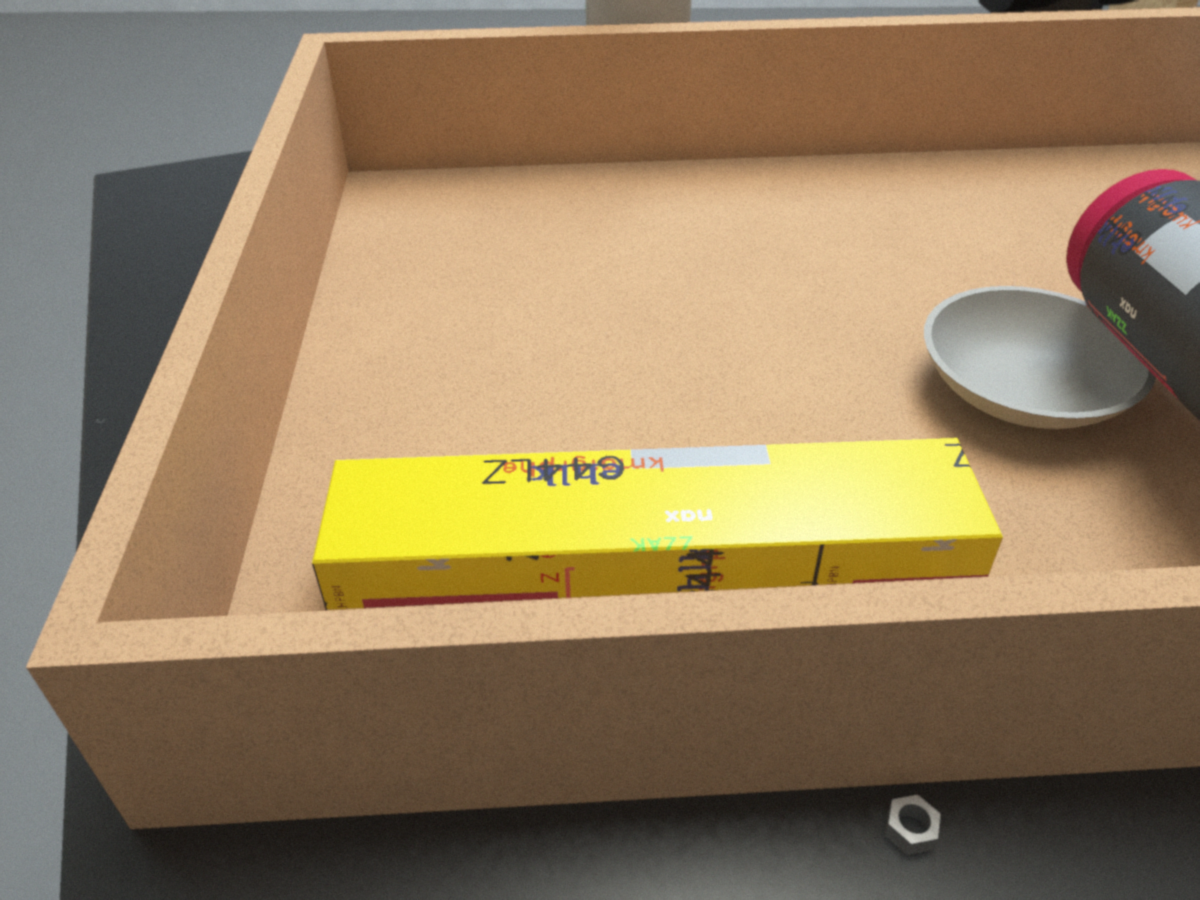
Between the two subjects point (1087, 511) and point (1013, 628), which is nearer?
point (1013, 628)

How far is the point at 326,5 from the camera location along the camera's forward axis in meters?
2.883

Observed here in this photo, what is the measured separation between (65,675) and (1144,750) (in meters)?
0.284

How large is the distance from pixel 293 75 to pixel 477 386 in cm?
19.3

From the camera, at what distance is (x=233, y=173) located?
1.883 feet

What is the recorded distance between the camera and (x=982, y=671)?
10.02 inches

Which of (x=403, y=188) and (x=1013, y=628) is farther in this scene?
(x=403, y=188)

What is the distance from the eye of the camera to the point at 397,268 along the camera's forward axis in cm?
49.2

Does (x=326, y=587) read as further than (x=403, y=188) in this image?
No

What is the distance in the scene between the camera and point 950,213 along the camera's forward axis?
527 mm

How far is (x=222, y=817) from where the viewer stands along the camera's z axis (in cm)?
28.0

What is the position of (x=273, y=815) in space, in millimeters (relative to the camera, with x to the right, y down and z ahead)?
(-91, 102, 281)

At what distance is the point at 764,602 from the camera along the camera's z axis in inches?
9.59

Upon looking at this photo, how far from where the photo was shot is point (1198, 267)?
0.338 metres

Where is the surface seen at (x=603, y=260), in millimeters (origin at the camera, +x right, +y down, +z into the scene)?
(2, -93, 496)

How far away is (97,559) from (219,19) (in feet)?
9.914

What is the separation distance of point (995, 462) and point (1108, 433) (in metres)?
0.052
